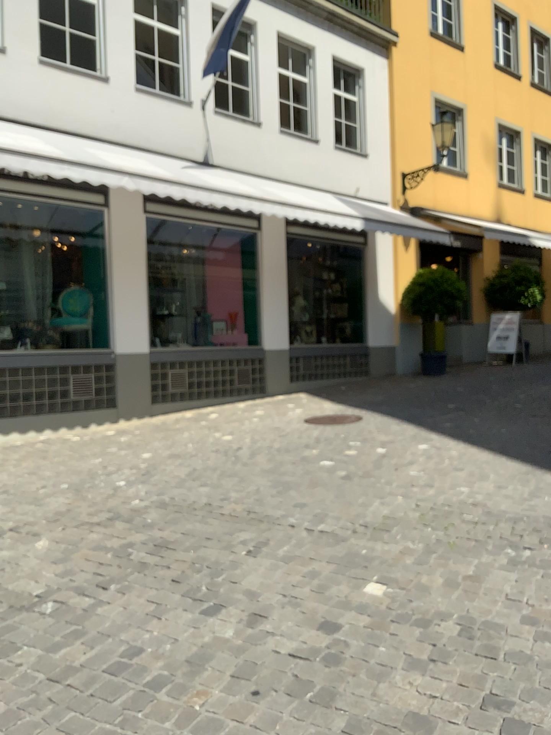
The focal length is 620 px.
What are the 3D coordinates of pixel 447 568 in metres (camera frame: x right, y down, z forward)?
(0.89, 1.05, 3.19)

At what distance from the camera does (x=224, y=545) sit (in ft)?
11.7

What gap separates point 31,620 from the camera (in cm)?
274

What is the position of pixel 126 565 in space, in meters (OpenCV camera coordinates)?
(-0.81, 1.08, 3.31)

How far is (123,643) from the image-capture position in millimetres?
2535

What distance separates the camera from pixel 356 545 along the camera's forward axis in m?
3.53

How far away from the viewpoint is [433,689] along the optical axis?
86.7 inches

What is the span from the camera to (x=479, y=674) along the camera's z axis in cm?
228

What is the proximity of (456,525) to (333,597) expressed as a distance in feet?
4.18

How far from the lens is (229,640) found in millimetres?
2539

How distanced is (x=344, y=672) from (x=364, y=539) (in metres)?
1.34

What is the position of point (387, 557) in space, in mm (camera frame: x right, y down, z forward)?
(605, 1046, 3361)

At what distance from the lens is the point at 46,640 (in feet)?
8.43

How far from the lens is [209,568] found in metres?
3.25
